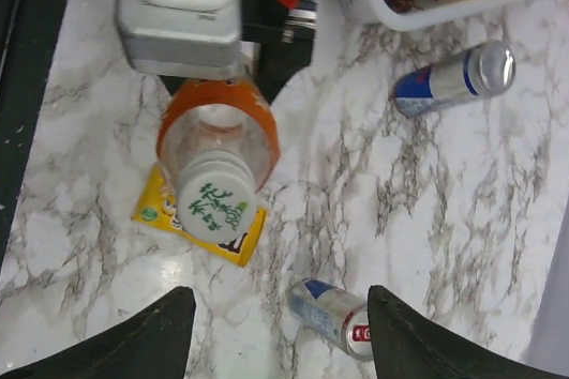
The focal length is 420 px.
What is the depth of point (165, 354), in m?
0.116
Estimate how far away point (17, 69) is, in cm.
36.5
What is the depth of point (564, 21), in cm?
60.7
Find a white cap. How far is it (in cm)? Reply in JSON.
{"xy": [215, 185], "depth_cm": 14.9}
